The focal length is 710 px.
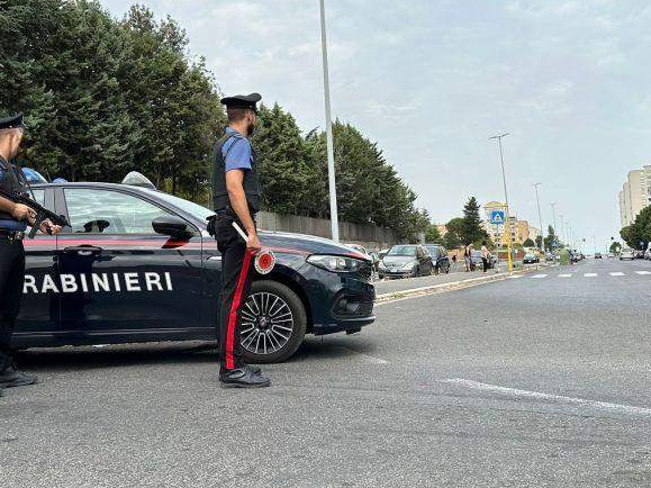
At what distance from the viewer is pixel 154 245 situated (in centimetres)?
582

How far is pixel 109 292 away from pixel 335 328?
188 cm

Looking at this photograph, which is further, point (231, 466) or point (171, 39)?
point (171, 39)

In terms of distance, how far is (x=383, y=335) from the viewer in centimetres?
775

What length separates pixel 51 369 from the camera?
231 inches

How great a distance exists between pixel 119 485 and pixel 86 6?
31821 mm

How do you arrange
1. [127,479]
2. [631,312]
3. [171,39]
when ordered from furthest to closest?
[171,39] > [631,312] > [127,479]

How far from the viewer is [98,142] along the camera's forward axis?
2754cm

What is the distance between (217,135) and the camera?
38.3 metres

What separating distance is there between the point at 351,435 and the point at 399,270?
29280 mm

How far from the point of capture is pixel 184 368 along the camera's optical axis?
5.66 m

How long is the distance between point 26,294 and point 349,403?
2943 mm

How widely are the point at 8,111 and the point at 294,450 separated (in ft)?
74.3

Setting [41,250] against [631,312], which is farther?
[631,312]

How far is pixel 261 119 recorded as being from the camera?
50741 millimetres

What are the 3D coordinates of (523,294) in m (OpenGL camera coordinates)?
(4.09, -1.02, -14.86)

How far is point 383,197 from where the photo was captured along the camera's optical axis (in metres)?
71.8

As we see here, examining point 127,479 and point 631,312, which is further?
point 631,312

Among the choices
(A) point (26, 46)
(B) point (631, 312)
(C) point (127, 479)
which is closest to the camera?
(C) point (127, 479)

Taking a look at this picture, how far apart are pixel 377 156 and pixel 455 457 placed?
68575 millimetres

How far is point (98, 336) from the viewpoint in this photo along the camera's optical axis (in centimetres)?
569

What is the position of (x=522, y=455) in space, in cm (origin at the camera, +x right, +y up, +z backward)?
(84, -91, -312)

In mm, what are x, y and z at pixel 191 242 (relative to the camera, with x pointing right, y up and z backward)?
(-1113, 16, -5873)
